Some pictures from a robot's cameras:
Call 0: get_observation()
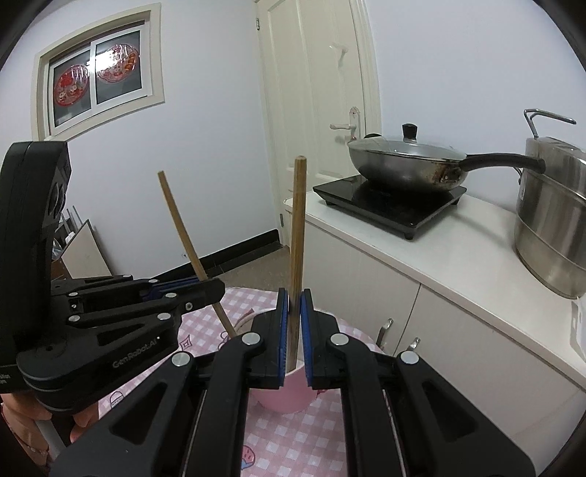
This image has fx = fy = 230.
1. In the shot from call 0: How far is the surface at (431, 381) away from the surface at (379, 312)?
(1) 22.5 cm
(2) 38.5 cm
2
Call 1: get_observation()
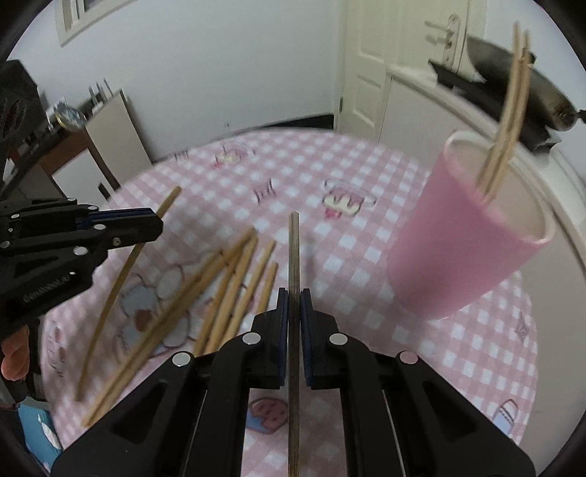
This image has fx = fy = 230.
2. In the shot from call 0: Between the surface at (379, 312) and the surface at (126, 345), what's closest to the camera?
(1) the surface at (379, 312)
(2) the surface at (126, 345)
2
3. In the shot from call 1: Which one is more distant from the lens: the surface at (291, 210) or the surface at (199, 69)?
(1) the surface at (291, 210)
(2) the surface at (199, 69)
2
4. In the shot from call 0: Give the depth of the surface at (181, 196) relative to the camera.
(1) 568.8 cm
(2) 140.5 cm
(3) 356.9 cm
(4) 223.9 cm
2
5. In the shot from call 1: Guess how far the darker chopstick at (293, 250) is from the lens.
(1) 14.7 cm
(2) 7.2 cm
1
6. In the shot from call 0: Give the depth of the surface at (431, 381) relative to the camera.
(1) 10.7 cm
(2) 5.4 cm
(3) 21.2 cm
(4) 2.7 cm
2
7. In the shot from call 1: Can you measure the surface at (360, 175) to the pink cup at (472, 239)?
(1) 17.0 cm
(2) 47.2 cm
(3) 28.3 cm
1
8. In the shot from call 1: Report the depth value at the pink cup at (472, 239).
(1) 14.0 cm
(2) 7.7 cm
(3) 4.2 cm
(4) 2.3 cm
2
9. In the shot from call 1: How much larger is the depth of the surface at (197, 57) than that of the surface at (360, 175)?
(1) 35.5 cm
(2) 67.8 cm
2
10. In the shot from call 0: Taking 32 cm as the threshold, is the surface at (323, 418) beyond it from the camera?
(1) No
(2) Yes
1
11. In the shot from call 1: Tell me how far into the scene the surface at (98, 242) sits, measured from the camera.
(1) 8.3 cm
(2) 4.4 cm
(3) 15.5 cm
1
